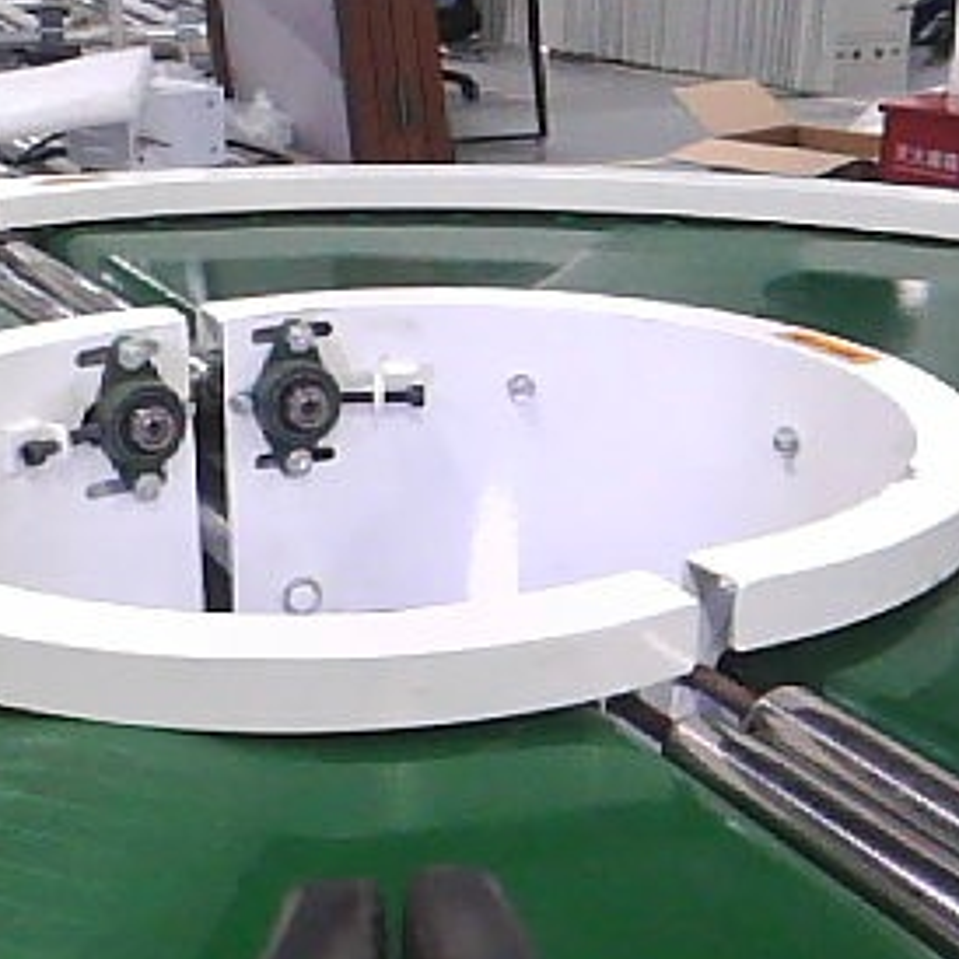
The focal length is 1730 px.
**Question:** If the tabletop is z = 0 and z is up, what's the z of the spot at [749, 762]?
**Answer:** 0 mm.

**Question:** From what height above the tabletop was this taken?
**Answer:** 313 mm.

